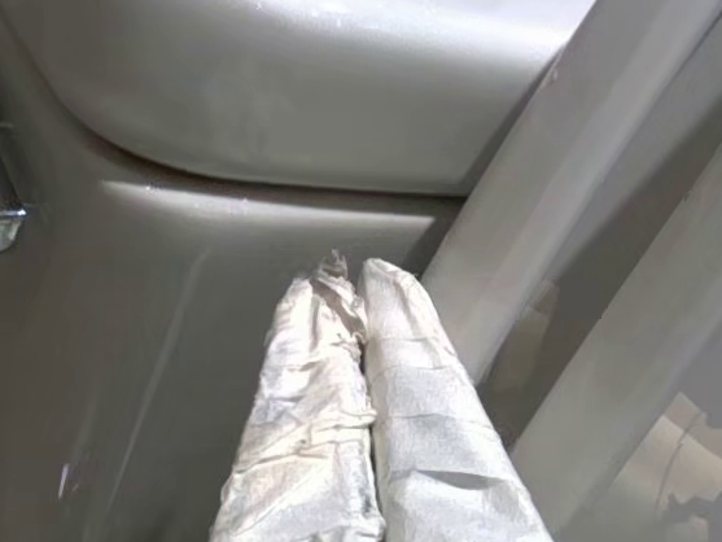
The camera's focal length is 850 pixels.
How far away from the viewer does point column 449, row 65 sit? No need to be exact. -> Close to 5 inches.
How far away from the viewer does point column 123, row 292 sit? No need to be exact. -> Close to 5 inches.
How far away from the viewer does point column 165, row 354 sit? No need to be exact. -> Close to 6 inches.
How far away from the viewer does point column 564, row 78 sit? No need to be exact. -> Close to 5 inches.
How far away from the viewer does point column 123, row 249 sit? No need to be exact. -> Close to 5 inches.
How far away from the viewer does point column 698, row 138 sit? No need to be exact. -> Close to 5 inches.
